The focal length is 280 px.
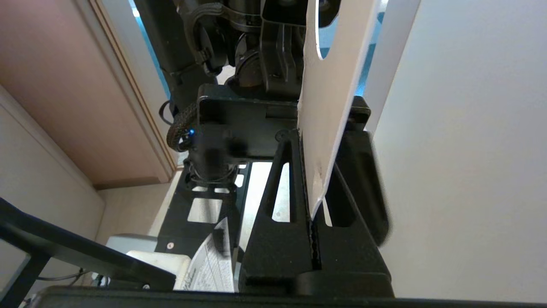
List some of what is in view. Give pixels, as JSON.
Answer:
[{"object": "card", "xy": [333, 85]}]

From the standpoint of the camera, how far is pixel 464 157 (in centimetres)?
47.5

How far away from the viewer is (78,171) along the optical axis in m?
1.063

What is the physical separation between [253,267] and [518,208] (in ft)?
1.379

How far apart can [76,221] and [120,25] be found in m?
0.721

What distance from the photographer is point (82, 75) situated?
825 mm

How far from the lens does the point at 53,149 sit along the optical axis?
96.5 cm

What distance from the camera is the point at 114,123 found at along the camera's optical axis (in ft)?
3.158

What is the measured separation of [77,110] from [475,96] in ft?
3.551

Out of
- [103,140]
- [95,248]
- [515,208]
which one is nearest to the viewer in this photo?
[95,248]

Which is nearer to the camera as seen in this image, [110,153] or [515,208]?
[515,208]

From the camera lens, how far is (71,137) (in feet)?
3.208

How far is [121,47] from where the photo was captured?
0.851 meters

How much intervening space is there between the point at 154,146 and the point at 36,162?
0.362 metres

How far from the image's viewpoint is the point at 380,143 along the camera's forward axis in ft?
3.400

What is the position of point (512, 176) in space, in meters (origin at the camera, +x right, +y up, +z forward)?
(0.317, -0.028, 0.361)

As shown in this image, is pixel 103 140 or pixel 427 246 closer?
pixel 427 246

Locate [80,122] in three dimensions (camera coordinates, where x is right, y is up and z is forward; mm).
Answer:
(-663, 111, 940)
